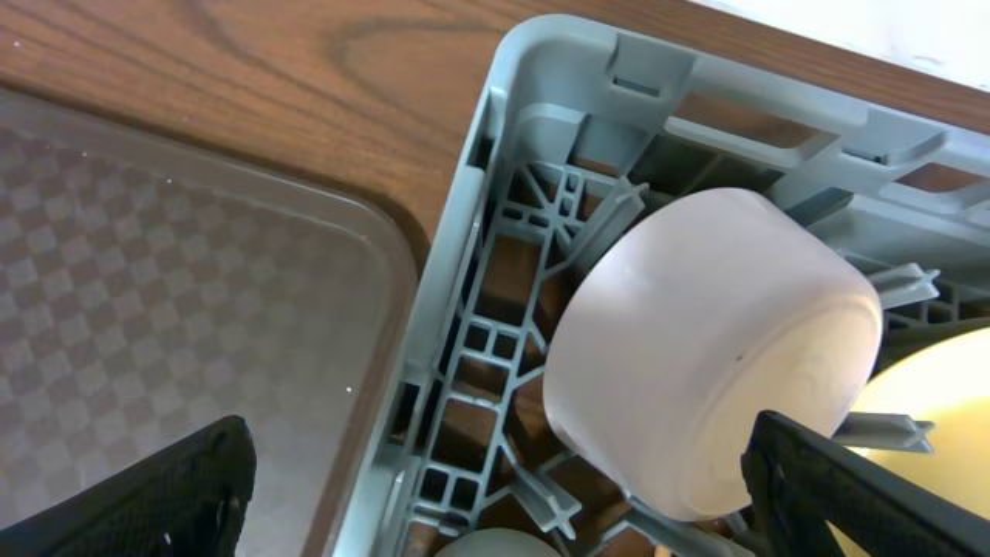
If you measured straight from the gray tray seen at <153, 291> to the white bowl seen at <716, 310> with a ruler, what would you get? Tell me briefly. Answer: Roughly 248 millimetres in a straight line.
